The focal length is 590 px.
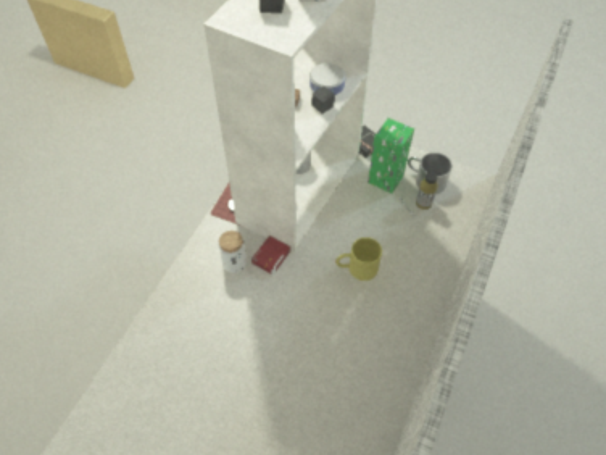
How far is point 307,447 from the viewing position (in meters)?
1.247

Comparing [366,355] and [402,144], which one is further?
[402,144]

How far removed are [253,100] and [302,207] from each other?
49.8 cm

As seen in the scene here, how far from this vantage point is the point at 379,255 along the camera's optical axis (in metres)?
1.445

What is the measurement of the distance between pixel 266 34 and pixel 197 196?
143.2 cm

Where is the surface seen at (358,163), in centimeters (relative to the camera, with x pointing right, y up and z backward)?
(15.9, 18.4, -168.1)

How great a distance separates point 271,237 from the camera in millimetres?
1509

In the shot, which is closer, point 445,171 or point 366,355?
point 366,355

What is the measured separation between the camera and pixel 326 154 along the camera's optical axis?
1.686 meters

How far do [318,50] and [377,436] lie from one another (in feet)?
2.993

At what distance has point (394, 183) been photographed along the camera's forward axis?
157.9 cm

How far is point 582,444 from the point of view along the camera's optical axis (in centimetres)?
185.5

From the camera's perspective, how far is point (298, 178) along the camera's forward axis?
1.636 metres

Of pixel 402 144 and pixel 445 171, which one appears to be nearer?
pixel 402 144

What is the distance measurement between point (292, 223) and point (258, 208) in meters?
0.097

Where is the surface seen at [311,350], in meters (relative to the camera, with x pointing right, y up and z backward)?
(0.020, -0.285, -1.367)

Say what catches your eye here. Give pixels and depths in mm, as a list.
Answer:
- jar [232,250]: 1393 mm
- can [327,78]: 1360 mm
- mug [432,165]: 1644 mm

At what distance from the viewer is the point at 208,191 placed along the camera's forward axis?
7.878 ft
